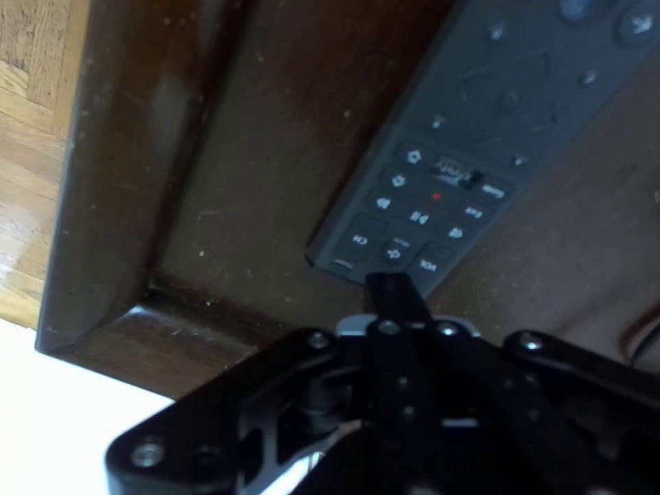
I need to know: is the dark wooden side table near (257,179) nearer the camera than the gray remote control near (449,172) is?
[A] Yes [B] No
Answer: [B]
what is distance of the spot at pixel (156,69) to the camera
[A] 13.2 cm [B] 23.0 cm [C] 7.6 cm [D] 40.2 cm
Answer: [A]
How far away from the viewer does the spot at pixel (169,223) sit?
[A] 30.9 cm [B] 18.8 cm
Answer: [B]
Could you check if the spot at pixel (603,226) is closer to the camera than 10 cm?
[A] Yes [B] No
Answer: [B]
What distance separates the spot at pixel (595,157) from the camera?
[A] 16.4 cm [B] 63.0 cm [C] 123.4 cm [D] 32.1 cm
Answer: [A]
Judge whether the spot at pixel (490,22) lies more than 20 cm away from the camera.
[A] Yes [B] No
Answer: [B]
